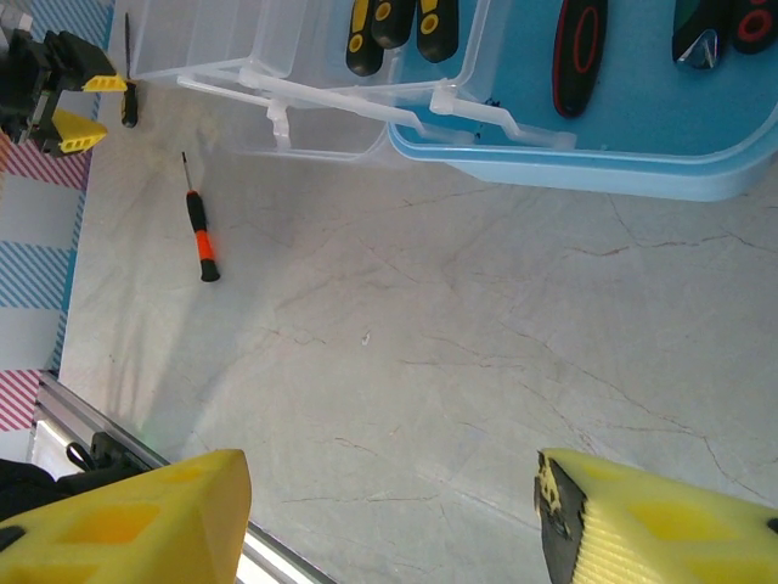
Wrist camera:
Prompt: How far must the arm move sideways so the gripper is aligned with the black-and-orange screwdriver? Report lengths in mm. Reply in plain English.
Response: 177 millimeters to the left, roughly.

Prompt: Tell me whether the jaws would still fall short of the black-and-orange screwdriver once pushed 900 millimeters along their axis. Yes or no?
Response: no

